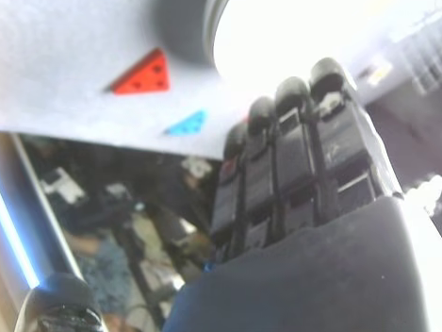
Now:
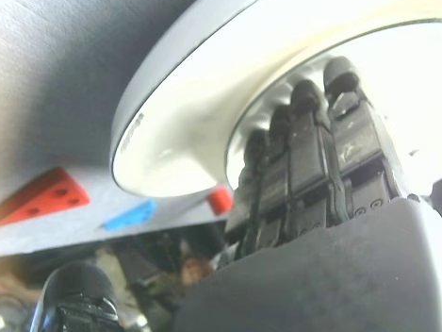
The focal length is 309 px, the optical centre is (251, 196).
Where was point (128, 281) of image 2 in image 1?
[163, 242]
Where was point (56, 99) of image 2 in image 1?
out of view
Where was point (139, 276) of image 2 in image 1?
[173, 237]
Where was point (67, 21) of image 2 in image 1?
out of view
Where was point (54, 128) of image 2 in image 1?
[165, 6]
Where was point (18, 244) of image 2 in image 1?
[113, 132]
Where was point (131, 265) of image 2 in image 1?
[165, 227]
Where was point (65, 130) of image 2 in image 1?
[170, 9]
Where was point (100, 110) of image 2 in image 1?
out of view
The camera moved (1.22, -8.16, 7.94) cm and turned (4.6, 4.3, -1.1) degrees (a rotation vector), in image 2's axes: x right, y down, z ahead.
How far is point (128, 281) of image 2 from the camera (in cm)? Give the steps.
In image 1: (163, 242)
Lens distortion: small
With the camera's turn undone = (163, 242) rotated by (-4.6, -4.3, 1.1) degrees = (135, 267)
Disparity in y = 267 - 281 = -14 px
Pixels from centre = 267 - 196 = 71 px
Depth = (focal length * move down - pixels from centre * move ahead) / disparity = (309 * (-8.16) - 71 * 7.94) / (-14) = (-2521.44 - 563.74) / (-14) = -3085.18 / (-14) = 220.4 cm
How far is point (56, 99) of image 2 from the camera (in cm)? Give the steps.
In image 1: out of view, so can't triangulate
Depth by eye ~ 11.3 cm
